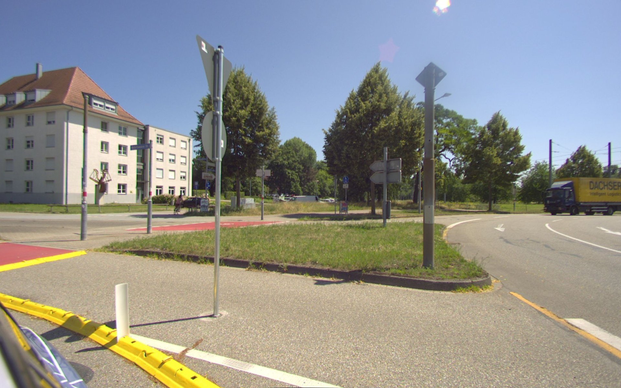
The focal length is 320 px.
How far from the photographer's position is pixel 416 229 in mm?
13066

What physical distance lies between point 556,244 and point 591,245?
987 mm

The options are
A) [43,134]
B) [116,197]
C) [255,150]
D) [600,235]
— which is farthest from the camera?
[116,197]

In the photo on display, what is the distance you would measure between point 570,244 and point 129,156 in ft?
166

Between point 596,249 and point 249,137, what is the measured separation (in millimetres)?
21973

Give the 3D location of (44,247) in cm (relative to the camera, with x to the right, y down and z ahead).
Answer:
(-729, 149, 902)

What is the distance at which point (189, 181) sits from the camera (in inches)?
2354

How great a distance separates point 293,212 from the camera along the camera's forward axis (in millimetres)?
29020

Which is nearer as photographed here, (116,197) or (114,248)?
(114,248)

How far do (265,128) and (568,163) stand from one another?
5050cm

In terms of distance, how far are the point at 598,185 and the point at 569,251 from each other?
103 ft

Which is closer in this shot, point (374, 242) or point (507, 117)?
point (374, 242)

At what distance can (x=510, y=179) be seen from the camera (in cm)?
3717

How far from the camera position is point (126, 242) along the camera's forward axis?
30.8ft

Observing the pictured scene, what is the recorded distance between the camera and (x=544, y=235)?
12621mm

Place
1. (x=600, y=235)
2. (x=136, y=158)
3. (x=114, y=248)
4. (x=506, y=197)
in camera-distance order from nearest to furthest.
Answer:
(x=114, y=248)
(x=600, y=235)
(x=136, y=158)
(x=506, y=197)

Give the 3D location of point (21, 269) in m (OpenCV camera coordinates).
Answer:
(-5.61, 1.47, 6.37)

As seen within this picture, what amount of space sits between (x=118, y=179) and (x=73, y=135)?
8065mm

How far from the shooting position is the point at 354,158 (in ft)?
79.2

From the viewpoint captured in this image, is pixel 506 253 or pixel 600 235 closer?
pixel 506 253

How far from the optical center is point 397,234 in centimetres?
1119

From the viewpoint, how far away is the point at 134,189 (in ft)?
157

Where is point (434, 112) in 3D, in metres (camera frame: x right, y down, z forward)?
(2.36, -1.44, 5.92)
